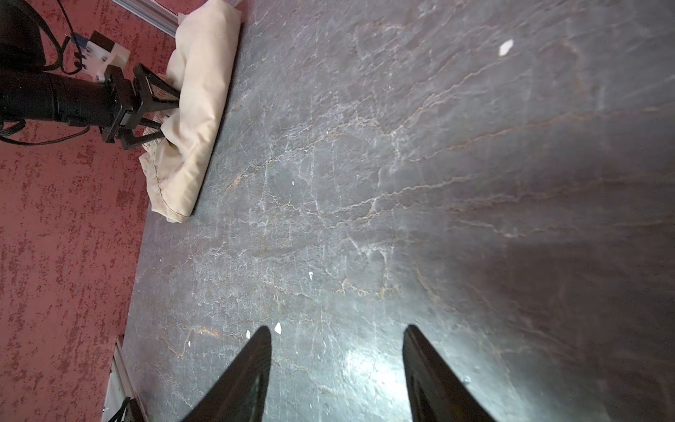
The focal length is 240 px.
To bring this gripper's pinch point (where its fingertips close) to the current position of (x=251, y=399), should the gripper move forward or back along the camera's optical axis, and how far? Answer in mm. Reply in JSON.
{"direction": "back", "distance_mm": 17}

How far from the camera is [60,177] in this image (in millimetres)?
480

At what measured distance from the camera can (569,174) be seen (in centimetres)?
10.2

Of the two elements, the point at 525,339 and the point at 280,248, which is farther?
the point at 280,248

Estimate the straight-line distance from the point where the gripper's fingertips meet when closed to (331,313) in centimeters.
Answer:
8.2

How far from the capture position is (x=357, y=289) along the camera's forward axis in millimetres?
162

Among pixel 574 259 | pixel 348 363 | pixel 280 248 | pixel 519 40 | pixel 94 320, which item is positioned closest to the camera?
pixel 574 259

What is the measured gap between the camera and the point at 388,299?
5.78 inches

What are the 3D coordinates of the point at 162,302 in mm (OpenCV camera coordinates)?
(-287, 153, 397)

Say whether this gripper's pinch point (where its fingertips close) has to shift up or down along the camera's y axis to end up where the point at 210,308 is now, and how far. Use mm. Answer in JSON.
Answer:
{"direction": "down", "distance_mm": 69}

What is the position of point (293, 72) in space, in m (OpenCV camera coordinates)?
(-0.041, -0.128, 0.244)

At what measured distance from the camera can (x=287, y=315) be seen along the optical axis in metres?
0.20

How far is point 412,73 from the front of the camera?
0.16 metres

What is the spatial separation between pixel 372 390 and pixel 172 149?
0.43 metres

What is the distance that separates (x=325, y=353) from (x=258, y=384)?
4.02 inches

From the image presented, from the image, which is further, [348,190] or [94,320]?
[94,320]

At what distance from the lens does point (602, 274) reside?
92 mm

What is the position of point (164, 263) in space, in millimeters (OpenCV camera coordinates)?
(-301, 97, 420)

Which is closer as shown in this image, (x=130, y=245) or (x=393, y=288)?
(x=393, y=288)

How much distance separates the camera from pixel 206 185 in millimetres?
347

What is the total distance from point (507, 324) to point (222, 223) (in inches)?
11.58

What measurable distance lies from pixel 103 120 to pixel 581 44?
0.50 m

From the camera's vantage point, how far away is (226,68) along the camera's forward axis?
33.7 centimetres

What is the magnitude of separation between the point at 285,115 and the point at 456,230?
19.0cm

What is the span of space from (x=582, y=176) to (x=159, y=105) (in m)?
0.46

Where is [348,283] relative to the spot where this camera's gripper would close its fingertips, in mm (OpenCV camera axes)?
(12, 1, 73)

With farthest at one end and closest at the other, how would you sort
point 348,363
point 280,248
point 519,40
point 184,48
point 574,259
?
point 184,48 > point 280,248 > point 348,363 > point 519,40 > point 574,259
